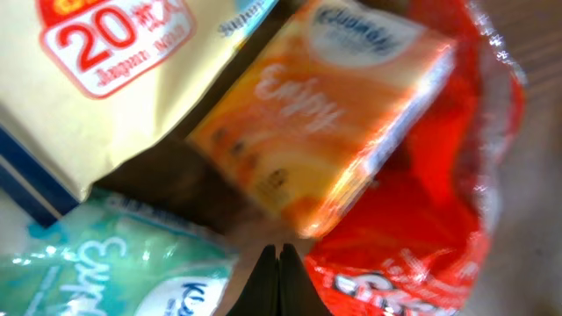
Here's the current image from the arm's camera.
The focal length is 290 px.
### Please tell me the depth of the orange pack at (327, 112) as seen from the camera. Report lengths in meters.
0.085

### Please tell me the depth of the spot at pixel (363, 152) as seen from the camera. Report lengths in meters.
0.079

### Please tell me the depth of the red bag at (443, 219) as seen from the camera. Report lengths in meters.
0.098

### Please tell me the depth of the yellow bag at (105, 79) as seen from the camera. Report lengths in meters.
0.081

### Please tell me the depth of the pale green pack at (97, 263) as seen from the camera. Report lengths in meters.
0.083

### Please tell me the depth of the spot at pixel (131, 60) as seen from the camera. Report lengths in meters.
0.083

